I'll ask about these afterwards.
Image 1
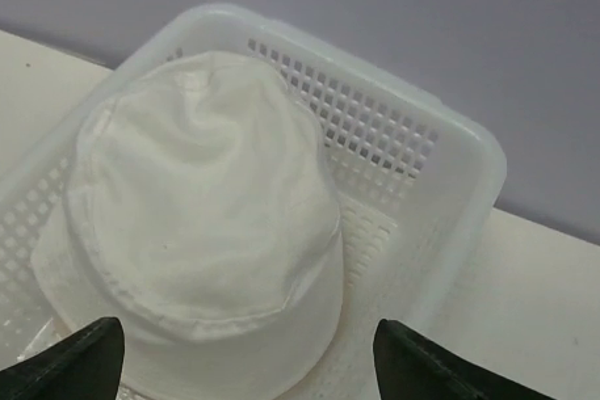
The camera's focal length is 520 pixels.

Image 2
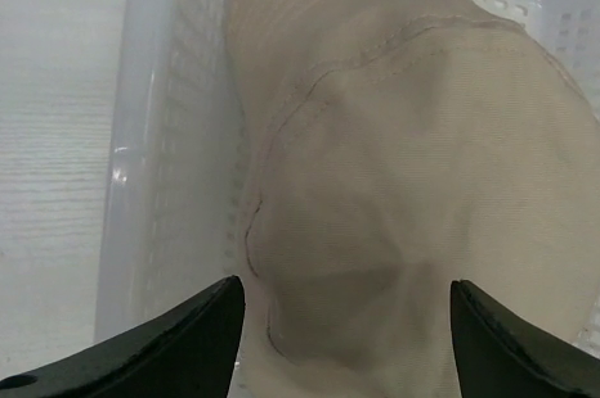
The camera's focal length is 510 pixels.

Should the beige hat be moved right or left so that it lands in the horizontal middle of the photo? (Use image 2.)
left

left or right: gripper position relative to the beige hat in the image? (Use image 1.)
right

